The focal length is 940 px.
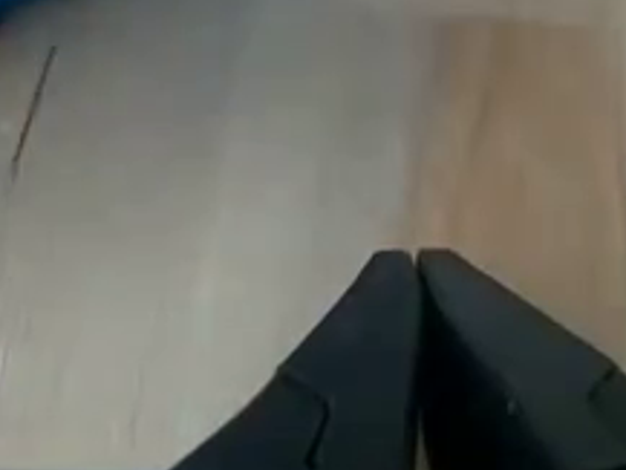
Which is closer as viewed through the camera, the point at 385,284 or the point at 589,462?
the point at 589,462

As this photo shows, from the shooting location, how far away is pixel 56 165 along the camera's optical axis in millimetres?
130

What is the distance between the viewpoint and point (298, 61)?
0.13m

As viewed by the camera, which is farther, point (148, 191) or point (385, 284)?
point (148, 191)

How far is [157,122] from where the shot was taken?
131 mm

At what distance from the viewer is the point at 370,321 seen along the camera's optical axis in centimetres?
8.6

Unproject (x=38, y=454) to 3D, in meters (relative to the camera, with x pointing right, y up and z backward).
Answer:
(-0.033, -0.026, -0.116)

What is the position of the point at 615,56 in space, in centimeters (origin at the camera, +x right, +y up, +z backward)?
(4.2, 2.5, -12.7)

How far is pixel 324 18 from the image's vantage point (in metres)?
0.13

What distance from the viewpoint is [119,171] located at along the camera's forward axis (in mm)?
129

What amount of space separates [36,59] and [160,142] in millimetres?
25

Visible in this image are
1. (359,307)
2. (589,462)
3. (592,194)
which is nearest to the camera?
(589,462)

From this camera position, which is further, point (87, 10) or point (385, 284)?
point (87, 10)

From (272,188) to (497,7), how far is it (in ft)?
0.14

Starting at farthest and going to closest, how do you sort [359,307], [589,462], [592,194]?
[592,194] → [359,307] → [589,462]

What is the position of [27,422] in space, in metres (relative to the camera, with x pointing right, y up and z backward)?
(-0.035, -0.023, -0.118)

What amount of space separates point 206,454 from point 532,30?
0.287ft

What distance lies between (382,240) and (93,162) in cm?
4.2

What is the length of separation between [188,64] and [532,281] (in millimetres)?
57

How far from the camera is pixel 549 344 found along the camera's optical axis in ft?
0.26

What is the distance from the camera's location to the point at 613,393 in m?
0.07

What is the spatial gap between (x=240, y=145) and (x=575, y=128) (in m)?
0.04

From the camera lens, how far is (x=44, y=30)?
139mm
